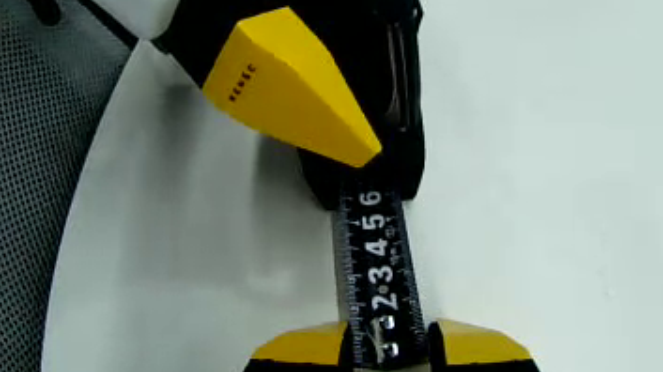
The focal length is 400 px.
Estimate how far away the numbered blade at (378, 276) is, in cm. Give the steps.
Physical size ~ 2.4 cm
Edges: (339, 284), (413, 270)
Size in the image = sqrt((413 - 339)**2 + (284 - 270)**2) = 75 px
Distance from the camera = focal length * physical size / size in the image = 400 * 2.4 / 75 = 12.8 cm
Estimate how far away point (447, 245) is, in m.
0.142
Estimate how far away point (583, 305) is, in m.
0.122
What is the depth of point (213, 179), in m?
0.166
